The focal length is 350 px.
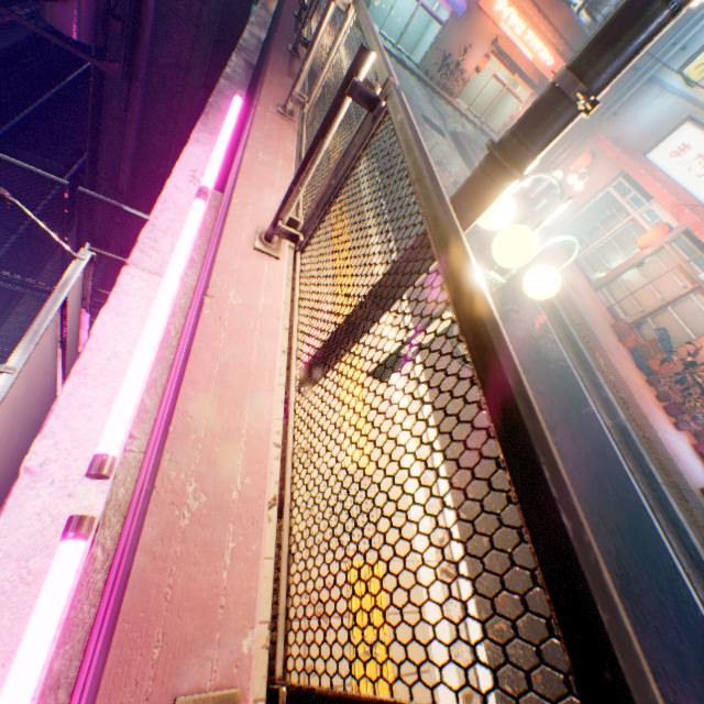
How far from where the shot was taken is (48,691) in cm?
156

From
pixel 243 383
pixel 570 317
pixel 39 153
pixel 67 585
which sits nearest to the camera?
pixel 67 585

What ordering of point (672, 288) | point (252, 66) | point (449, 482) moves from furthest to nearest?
point (672, 288), point (252, 66), point (449, 482)

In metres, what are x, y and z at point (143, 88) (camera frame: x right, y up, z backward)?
(-3.50, 4.43, -5.92)

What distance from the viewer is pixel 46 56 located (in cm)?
1426

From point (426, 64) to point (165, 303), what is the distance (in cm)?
2728

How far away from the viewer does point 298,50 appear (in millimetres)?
5883

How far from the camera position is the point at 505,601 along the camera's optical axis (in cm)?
352

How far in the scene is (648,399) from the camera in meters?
9.57

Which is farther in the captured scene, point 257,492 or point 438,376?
point 438,376

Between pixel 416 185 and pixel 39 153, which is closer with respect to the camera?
pixel 416 185

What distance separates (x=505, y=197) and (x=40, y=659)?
330 centimetres

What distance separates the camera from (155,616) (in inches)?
46.0

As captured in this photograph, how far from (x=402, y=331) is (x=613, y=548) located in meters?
4.36

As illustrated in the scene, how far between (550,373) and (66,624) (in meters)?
7.99

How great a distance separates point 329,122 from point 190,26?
7198mm

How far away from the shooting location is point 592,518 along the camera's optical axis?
17.1 feet

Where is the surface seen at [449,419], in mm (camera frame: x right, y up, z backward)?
(1282, -891, -4637)

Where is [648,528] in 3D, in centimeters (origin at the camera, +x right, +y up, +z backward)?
(505, -301, -599)

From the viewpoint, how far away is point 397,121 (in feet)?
5.23

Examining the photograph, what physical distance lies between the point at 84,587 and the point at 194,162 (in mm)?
3962

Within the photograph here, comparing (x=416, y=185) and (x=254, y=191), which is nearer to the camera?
(x=416, y=185)

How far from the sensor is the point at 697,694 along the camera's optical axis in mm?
4336
